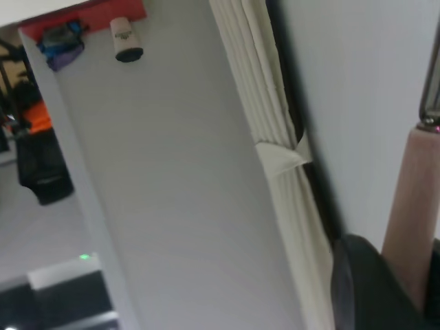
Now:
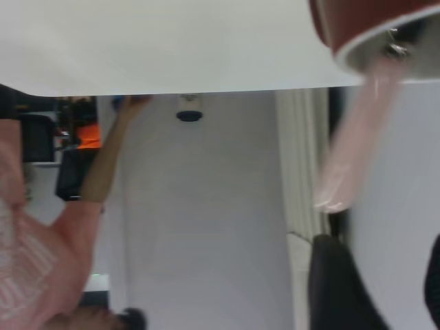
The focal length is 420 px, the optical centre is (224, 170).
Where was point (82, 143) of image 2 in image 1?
[33, 125]
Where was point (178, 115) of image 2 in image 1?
[118, 57]
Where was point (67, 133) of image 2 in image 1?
[14, 118]
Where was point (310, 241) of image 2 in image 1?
[279, 143]
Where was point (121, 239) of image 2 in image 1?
[97, 196]
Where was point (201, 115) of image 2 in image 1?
[141, 52]
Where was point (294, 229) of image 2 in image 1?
[261, 137]
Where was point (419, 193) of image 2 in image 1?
[364, 48]
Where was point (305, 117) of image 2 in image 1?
[243, 18]
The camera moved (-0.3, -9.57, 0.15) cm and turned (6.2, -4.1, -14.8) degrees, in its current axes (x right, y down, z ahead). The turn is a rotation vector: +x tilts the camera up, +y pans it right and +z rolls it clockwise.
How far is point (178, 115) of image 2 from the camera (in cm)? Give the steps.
In image 1: (118, 57)
Lens distortion: small
Without the rotation = (118, 57) rotated by (-6.2, 4.1, 14.8) degrees = (177, 87)
Disparity in y = 87 - 115 = -28 px
Pixels from centre = 87 - 170 = -83 px
Depth = (focal length * move down - pixels from centre * move ahead) / disparity = (420 * (-9.57) - (-83) * 0.15) / (-28) = (-4019.4 - (-12.45)) / (-28) = -4006.95 / (-28) = 143.1 cm
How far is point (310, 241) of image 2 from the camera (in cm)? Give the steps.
In image 1: (279, 143)
Lens distortion: small
Without the rotation = (279, 143) rotated by (-6.2, 4.1, 14.8) degrees = (309, 207)
Disparity in y = 207 - 241 = -34 px
Pixels from centre = 207 - 170 = 37 px
Depth = (focal length * move down - pixels from centre * move ahead) / disparity = (420 * (-9.57) - 37 * 0.15) / (-34) = (-4019.4 - 5.55) / (-34) = -4024.95 / (-34) = 118.4 cm
